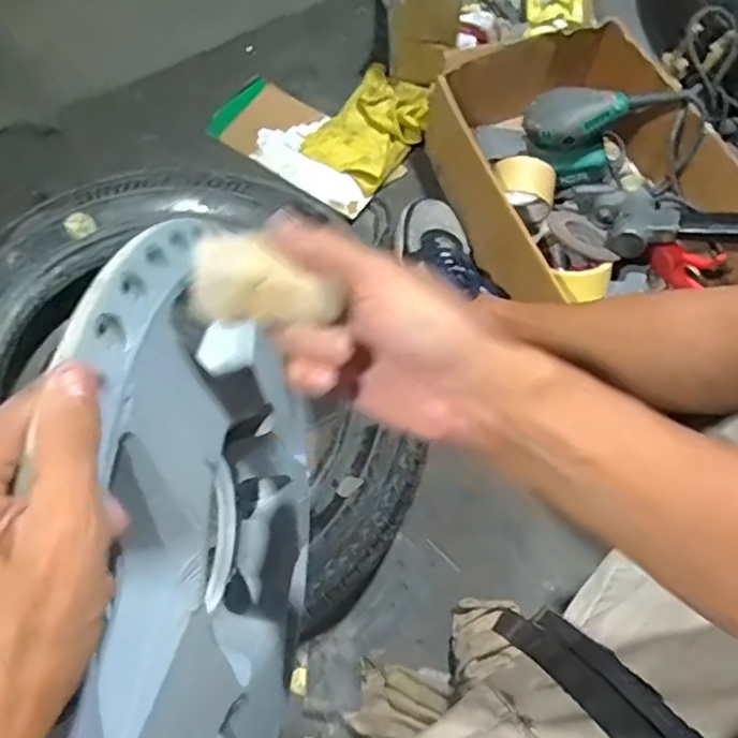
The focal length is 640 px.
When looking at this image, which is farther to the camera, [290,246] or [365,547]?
[365,547]

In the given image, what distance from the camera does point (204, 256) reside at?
29.9 centimetres

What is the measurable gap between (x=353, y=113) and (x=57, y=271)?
0.48 meters

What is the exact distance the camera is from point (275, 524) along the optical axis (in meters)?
0.48

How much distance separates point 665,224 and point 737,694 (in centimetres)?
55.1

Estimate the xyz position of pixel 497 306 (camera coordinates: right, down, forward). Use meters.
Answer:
(0.133, -0.065, 0.665)

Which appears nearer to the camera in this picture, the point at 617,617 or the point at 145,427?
the point at 145,427

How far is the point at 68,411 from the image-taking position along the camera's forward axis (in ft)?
0.74

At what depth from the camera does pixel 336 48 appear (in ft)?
3.23

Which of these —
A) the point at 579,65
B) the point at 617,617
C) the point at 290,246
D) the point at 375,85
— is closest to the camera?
the point at 290,246

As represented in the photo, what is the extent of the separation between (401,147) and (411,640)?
0.64 meters

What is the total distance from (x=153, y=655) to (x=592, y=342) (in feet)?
1.50

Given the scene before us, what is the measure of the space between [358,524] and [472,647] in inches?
7.41

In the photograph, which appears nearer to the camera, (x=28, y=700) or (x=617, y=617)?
(x=28, y=700)

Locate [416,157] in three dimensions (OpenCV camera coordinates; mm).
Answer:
(68, -301, 911)

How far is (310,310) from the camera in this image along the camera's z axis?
0.31 meters

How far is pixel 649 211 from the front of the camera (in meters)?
0.76

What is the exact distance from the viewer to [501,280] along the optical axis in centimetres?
78.0

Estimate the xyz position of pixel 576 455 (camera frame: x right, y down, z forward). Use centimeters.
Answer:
(9.4, 3.9, 29.1)

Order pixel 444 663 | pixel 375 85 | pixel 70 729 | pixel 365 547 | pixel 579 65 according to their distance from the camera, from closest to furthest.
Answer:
pixel 70 729
pixel 365 547
pixel 444 663
pixel 579 65
pixel 375 85

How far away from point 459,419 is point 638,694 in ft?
0.79

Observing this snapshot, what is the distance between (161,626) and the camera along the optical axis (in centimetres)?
29.1

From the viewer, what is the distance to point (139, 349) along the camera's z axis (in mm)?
280
